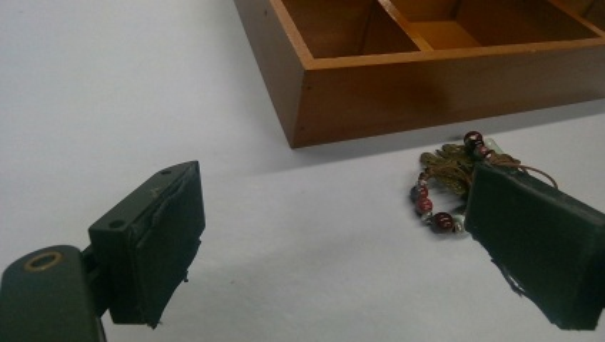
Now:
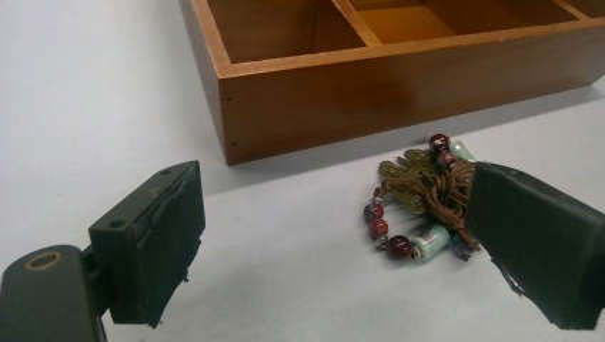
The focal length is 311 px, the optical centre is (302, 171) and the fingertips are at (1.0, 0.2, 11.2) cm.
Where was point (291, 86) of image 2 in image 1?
[359, 80]
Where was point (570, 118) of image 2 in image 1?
[588, 126]
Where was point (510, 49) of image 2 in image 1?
[539, 60]
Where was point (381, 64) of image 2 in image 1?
[432, 67]
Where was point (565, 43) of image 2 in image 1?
[588, 57]
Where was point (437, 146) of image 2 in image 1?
[472, 141]
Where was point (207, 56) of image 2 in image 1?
[292, 52]
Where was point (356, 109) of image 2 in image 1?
[404, 105]
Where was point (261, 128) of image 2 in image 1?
[326, 116]
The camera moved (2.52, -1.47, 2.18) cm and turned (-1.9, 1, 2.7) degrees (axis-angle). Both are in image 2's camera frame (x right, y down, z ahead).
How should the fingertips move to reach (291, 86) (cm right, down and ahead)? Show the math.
Match in image 1: (359, 80)
Lens distortion: small
With the camera's turn undone = (359, 80) rotated by (1.9, -1, -2.7) degrees = (349, 66)
Shift in x = 349 − 291 = 58 px
Pixels from centre = 349 − 302 = 47 px
Depth = (focal length × move right − pixels from centre × move ahead) / shift = (311 × 2.52 − 47 × 2.18) / 58 = (783.72 − 102.46) / 58 = 681.26 / 58 = 11.7 cm
Right of the camera = (x − centre x) × depth / focal length = (291 − 302) × 11.7 / 311 = -0.4 cm
Down from the camera = (y − centre y) × depth / focal length = (86 − 171) × 11.7 / 311 = -3.2 cm
Offset = (right, down, depth) − fingertips = (-0.4, -3.2, 11.7) − (1.0, 0.2, 11.2) = (-1.4, -3.4, 0.5) cm
Between the fingers? no
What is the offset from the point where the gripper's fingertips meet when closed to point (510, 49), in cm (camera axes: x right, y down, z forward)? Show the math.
Match in image 1: (539, 60)
Lens distortion: small, but there's too little parallax to triangulate reliably
Estimated depth ≈ 14.8 cm
Right of the camera = (x − centre x) × depth / focal length = (510 − 302) × 14.8 / 311 = 9.9 cm
Down from the camera = (y − centre y) × depth / focal length = (49 − 171) × 14.8 / 311 = -5.8 cm
Offset = (right, down, depth) − fingertips = (9.9, -5.8, 14.8) − (1.0, 0.2, 11.2) = (8.9, -6.0, 3.6) cm
Between the fingers? no
